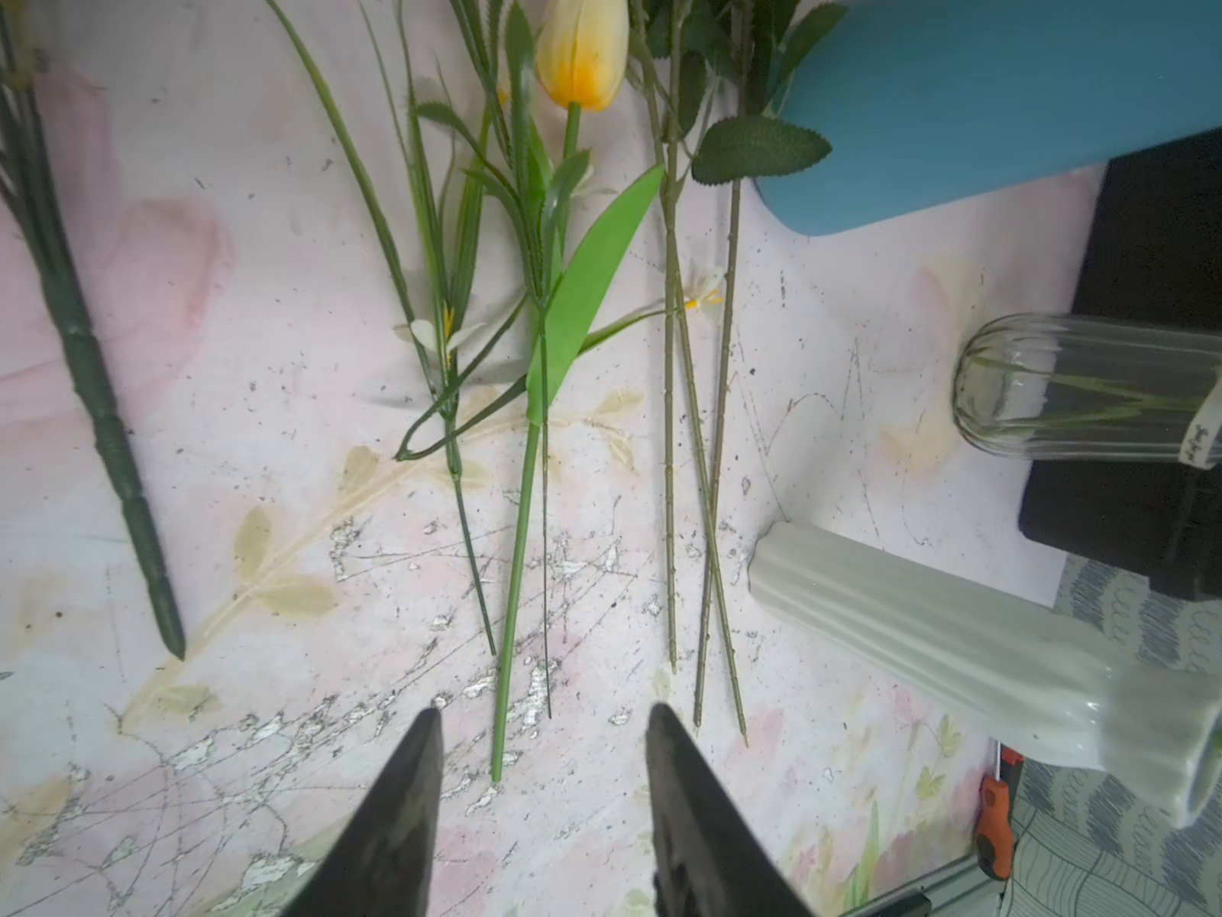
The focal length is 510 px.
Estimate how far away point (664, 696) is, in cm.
30.7
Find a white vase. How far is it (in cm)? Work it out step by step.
Position in the image: (1011, 663)
Edge pixels: (961, 717), (1017, 597)
Apparent size = √((1017 − 961)² + (717 − 597)²) = 132 px
True size ≈ 5.4 cm
Distance = focal length × true size / apparent size = 510 × 5.4 / 132 = 20.9 cm
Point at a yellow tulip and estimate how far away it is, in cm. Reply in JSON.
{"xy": [583, 30], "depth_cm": 18.3}
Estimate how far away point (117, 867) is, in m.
0.190
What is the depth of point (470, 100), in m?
0.204
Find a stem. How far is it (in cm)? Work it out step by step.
Position in the image: (533, 431)
Edge pixels: (492, 782), (534, 424)
Apparent size = √((534 − 492)² + (782 − 424)²) = 360 px
True size ≈ 17.1 cm
Distance = focal length × true size / apparent size = 510 × 17.1 / 360 = 24.2 cm
